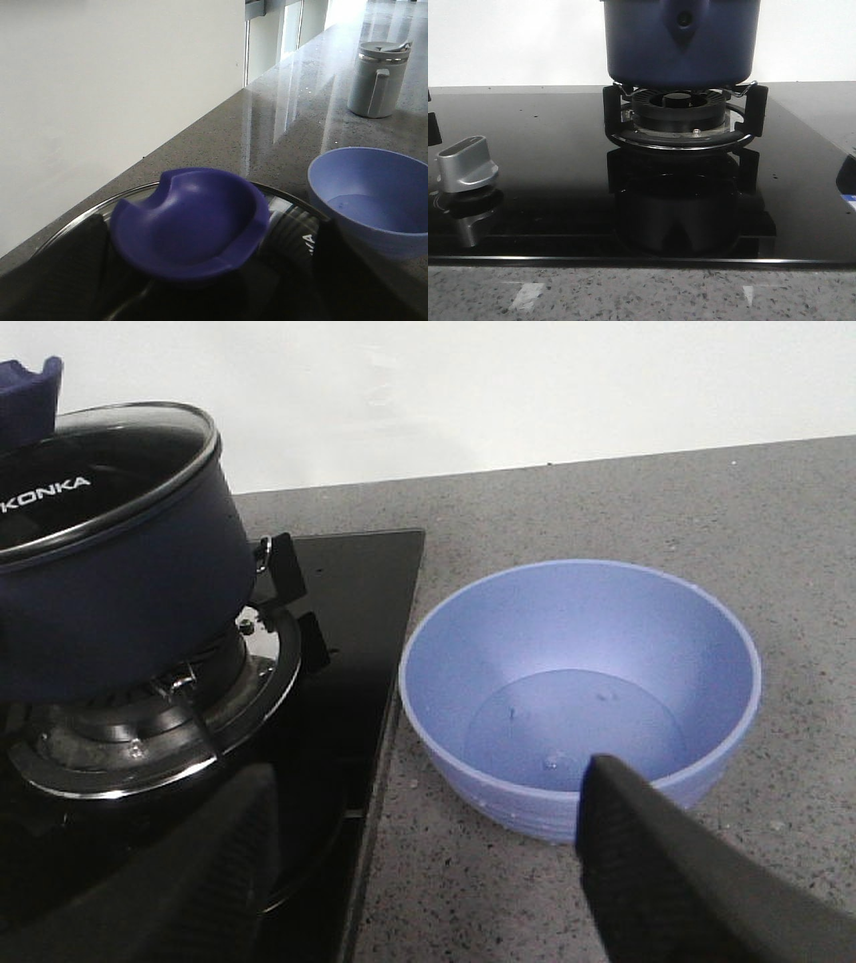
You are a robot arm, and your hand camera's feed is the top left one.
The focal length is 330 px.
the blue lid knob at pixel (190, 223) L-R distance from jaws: 0.009m to the left
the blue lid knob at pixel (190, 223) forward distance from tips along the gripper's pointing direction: 0.018m
